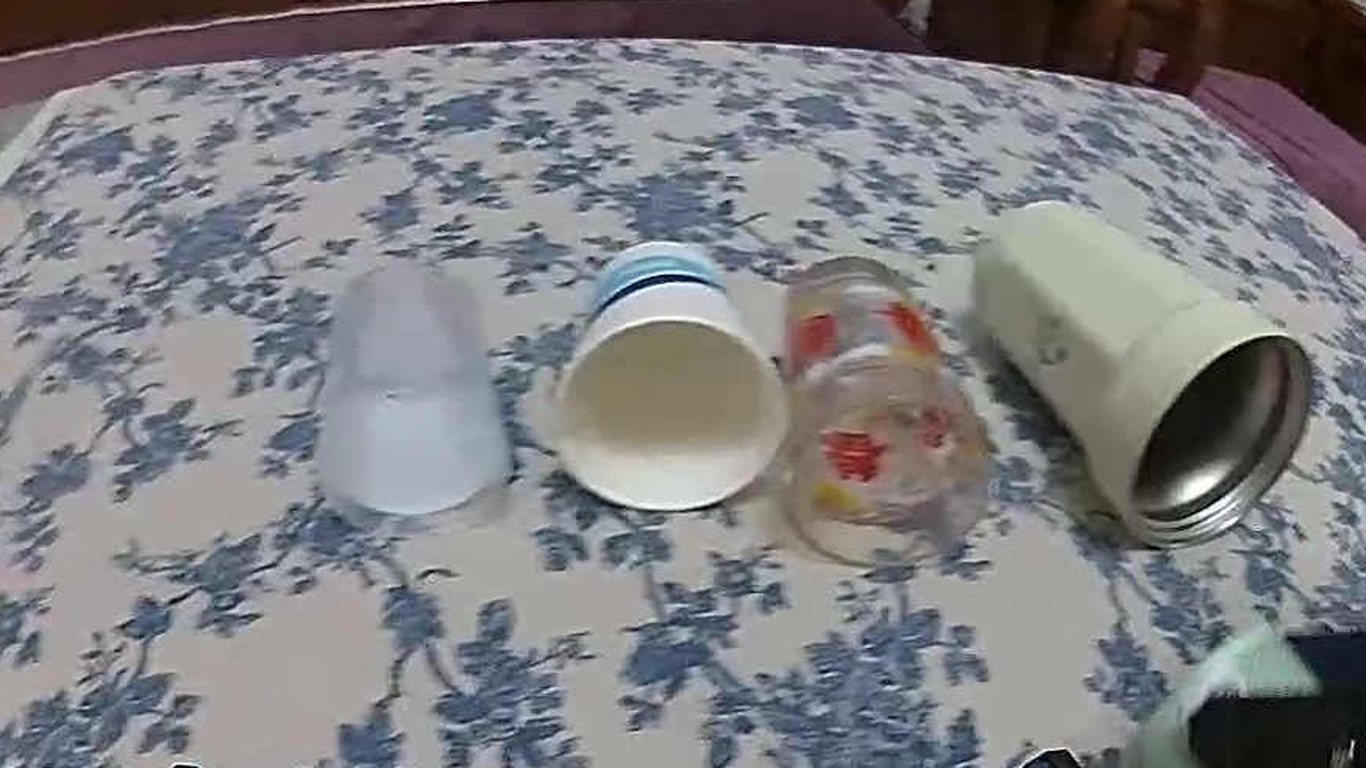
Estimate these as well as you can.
Prompt: Suppose the frosted plastic cup at <417, 398> gets nudged to the left in the picture; would it end up more centred?
Response: no

Prompt: After the frosted plastic cup at <417, 398> and the cream steel flask at <1143, 391> trade places, the frosted plastic cup at <417, 398> ends up on which side of where it started in the image, right or left?
Response: right

Prompt: Sweeping across the image from its left edge, which of the cream steel flask at <1143, 391> or the white paper cup at <667, 398> would the gripper draw level with first?
Response: the white paper cup

